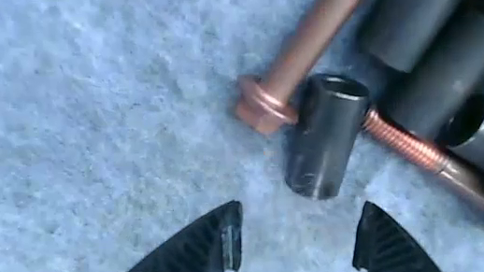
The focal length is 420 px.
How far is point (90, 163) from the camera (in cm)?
14.3
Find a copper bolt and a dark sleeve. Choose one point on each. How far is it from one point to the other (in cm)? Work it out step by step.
Copper bolt: pixel (334, 20), depth ≈ 11.2 cm
Dark sleeve: pixel (327, 136), depth ≈ 12.0 cm
Gap across the image ≈ 3.1 cm
Depth gap = 12.0 − 11.2 = 0.8 cm
Total distance = √(gap across the image² + depth gap²) = √(3.1² + 0.8²) = 3.2 cm
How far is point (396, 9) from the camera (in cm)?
10.7
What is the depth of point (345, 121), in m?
0.118
